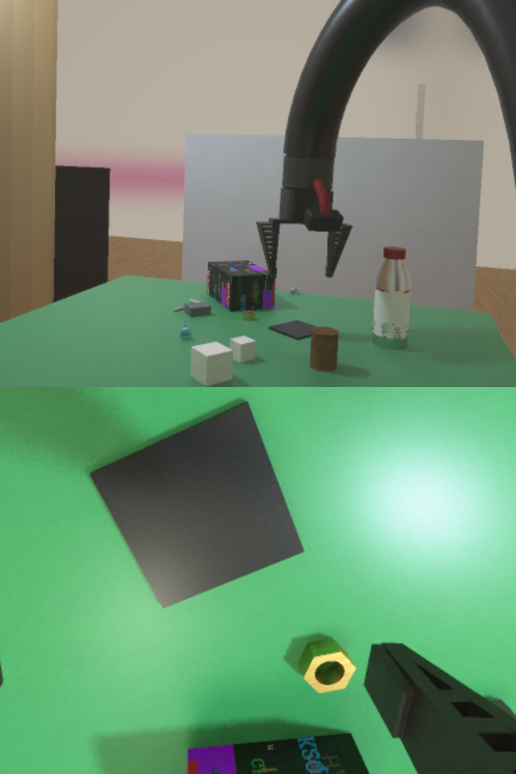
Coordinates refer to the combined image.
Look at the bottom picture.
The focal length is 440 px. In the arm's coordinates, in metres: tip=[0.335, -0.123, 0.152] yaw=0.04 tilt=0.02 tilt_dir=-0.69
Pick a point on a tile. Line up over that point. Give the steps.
Tile: pixel (200, 506)
Going straight down, the gripper lands at: (184, 537)
Offset right in the picture ≈ 0.006 m
Offset up in the picture ≈ 0.013 m
Picture right, in the arm's axes = (cos(yaw), sin(yaw)) = (cos(0.04), sin(0.04)) = (0.999, 0.040)
Picture up, in the arm's axes = (-sin(yaw), cos(yaw)) = (-0.040, 0.999)
Move = offset right * picture right + offset up * picture up = 0.006 * (0.999, 0.040) + 0.013 * (-0.040, 0.999) = (0.005, 0.013) m
Goal = tip + move = (0.335, -0.123) + (0.005, 0.013) = (0.340, -0.110) m
Length of the move = sqrt(0.005^2 + 0.013^2) = 0.014 m
Already lined up (within 0.02 m)? 0.014 < 0.02, so yes
